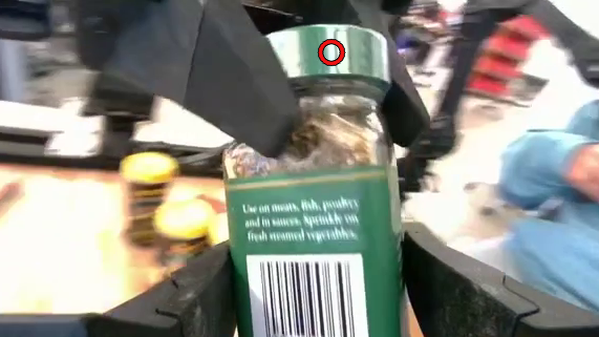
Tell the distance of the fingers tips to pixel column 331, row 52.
That's about 5.9 centimetres.

